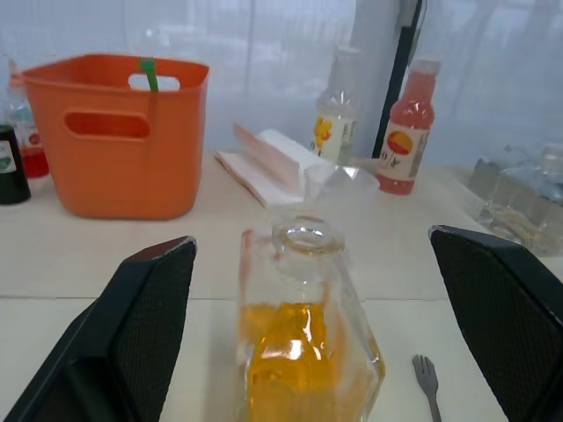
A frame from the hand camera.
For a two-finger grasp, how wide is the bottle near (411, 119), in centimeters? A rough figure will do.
6

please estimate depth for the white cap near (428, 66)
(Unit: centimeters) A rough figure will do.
48

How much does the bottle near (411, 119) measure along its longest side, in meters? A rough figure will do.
0.19

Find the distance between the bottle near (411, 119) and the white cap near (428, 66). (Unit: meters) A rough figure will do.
0.07

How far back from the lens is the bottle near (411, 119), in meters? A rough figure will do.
0.49

